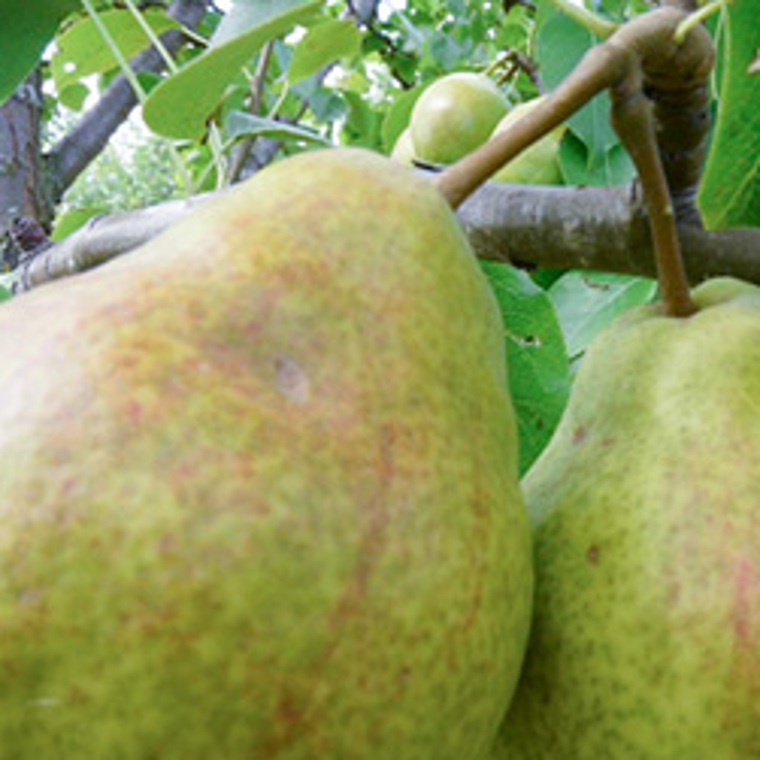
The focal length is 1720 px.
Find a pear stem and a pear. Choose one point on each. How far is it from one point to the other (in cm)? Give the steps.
Pear stem: at (652, 189), depth ≈ 26.2 cm
Pear: at (204, 552), depth ≈ 21.3 cm
Offset in the image plane ≈ 7.9 cm
Depth offset = 26.2 - 21.3 = 4.9 cm
Distance = √(offset in the image plane² + depth offset²) = √(7.9² + 4.9²) = 9.3 cm
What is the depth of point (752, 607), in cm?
23.3
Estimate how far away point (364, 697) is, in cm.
21.9
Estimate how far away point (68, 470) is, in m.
0.213
